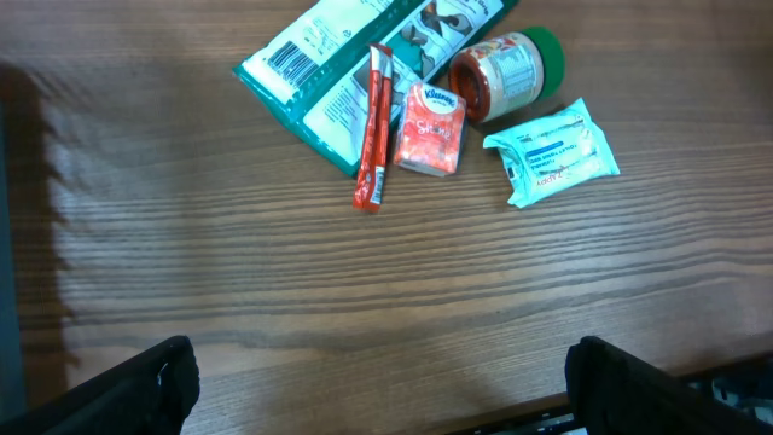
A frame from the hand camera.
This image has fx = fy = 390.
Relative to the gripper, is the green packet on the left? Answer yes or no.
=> yes
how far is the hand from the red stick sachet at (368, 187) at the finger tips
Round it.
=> Approximately 25 centimeters.
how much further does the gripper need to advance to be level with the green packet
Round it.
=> Still 29 centimeters.
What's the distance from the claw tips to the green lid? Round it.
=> 34 centimeters in a straight line.
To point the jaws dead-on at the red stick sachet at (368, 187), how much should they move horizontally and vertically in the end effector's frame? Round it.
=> It's 2 centimeters left and 5 centimeters down.
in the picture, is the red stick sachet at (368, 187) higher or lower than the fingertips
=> In the picture, the red stick sachet at (368, 187) appears higher than the fingertips.
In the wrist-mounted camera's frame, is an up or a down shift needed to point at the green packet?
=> Should be up.
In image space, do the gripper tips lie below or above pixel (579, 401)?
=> In the shot, the gripper tips are above pixel (579, 401).
